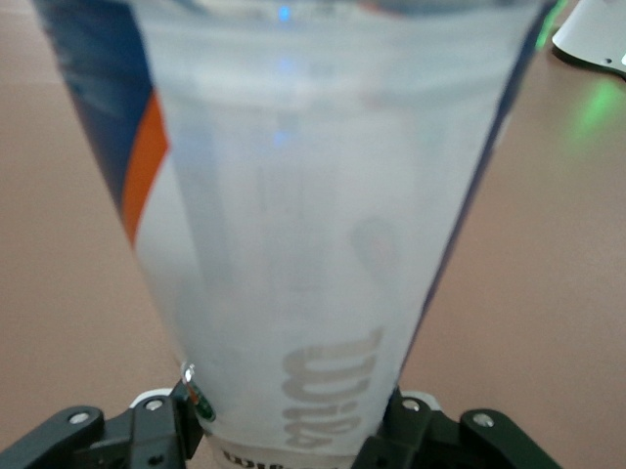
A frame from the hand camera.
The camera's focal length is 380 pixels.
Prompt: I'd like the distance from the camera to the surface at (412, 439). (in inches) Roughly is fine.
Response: 4

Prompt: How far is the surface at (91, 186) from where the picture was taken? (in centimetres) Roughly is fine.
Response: 32

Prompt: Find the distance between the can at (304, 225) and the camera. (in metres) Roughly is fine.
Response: 0.06

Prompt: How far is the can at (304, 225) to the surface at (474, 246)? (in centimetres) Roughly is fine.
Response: 28

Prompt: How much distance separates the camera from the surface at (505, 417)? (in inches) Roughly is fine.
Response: 4

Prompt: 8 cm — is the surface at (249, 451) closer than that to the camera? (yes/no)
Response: No.

